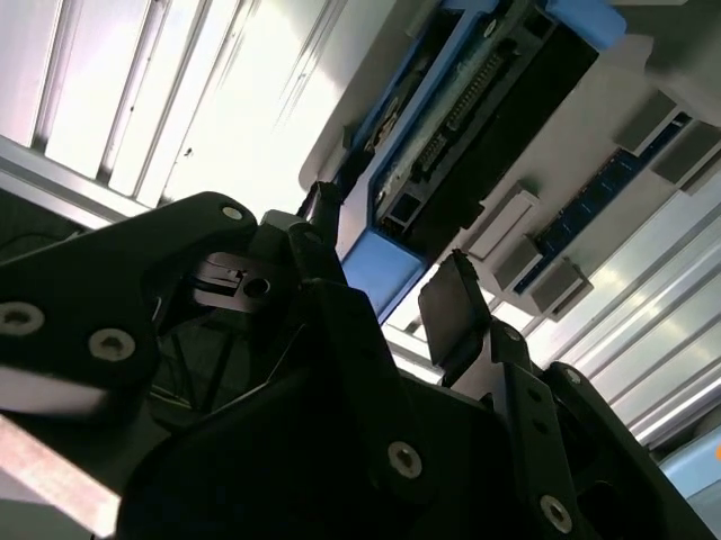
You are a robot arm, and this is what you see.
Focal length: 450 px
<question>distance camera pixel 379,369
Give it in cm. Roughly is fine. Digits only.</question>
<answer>8</answer>
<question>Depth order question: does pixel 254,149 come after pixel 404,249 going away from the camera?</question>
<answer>yep</answer>
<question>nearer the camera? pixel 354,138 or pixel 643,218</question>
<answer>pixel 354,138</answer>
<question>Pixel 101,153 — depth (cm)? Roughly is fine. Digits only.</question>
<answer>27</answer>
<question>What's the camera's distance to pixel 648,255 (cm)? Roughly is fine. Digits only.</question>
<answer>31</answer>
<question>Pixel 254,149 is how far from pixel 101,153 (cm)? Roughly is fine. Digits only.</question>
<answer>9</answer>
